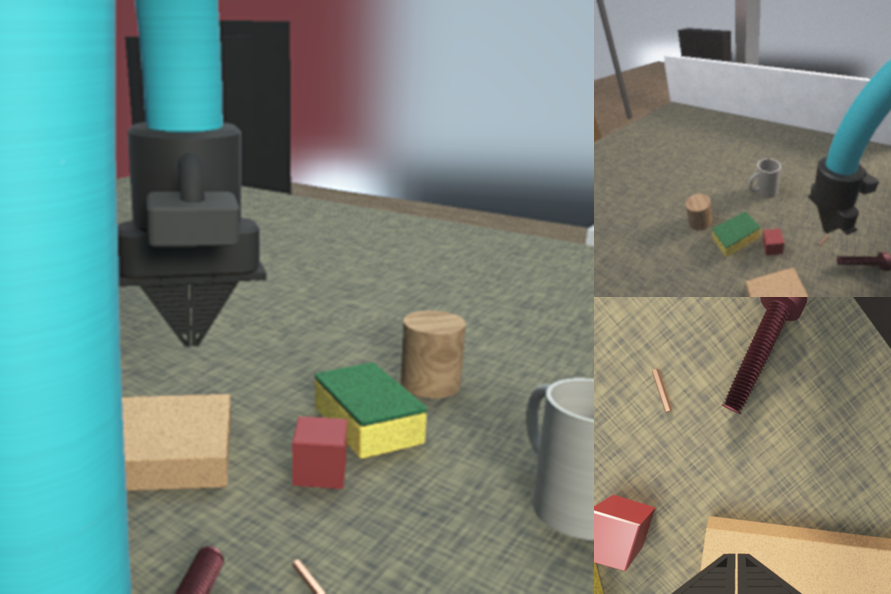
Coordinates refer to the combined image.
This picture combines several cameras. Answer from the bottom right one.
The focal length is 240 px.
Q1. Please compare the bolt near 762,347 and pixel 866,479 and say which is nearer to the camera.
A1. bolt near 762,347

Q2. What's the distance from my viewpoint to the block near 620,531 (centimeters)? No need to be exact.
A2. 20

Q3. Depth of pixel 638,521 from the viewer (centimeters)? No need to be exact.
A3. 20

Q4. Estimate the distance between the camera and the box near 805,555. Give it in centimeters. No need to be exact.
A4. 22

Q5. What is the distance between the camera and pixel 757,522 (centimeters)? No need to be exact.
A5. 24

Q6. Compute the depth of pixel 837,542 in camera coordinates. Give it in centimeters. No need to be exact.
A6. 23

